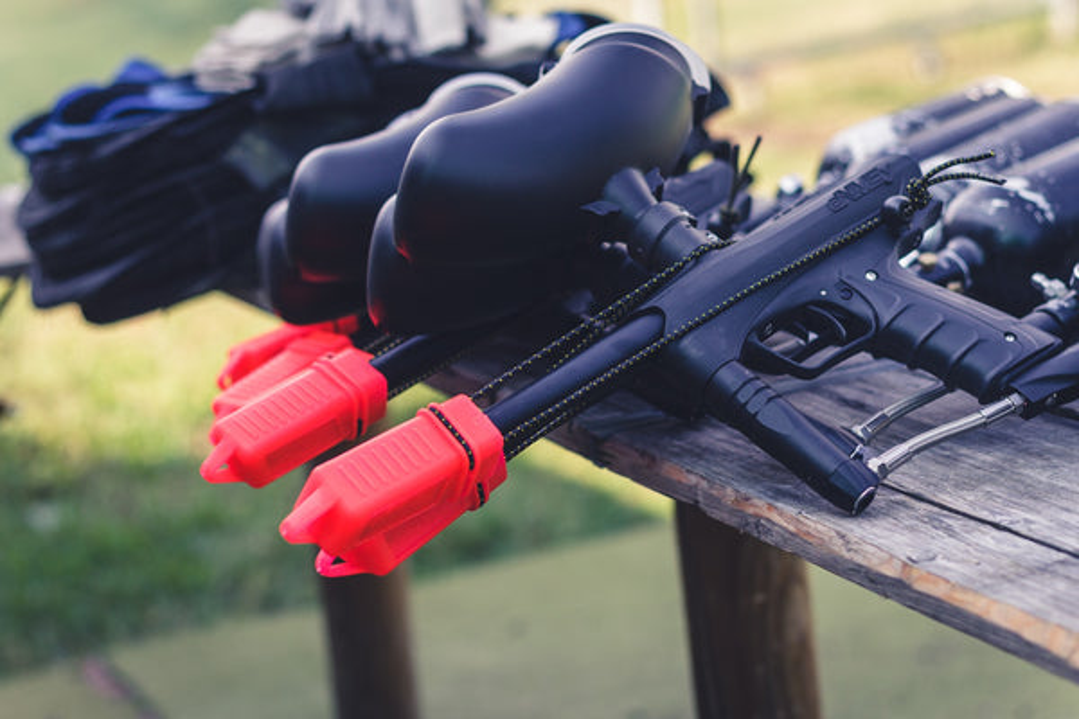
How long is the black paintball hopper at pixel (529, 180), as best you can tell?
I'd say 24.5 cm.
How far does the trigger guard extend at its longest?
8.3 cm or so.
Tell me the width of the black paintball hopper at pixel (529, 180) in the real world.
10.2 cm
